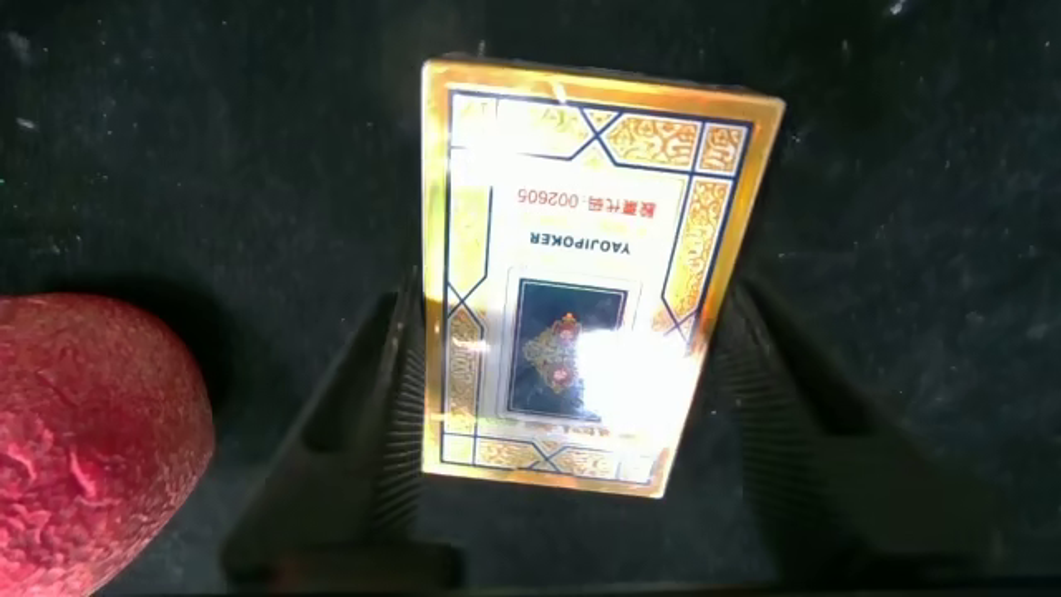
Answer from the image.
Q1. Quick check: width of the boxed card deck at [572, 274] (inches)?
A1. 2.4in.

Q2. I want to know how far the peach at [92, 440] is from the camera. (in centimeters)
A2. 10.1cm.

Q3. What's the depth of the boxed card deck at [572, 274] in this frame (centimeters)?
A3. 10.7cm.

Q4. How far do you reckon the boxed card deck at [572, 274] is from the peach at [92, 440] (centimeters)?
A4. 9.8cm.

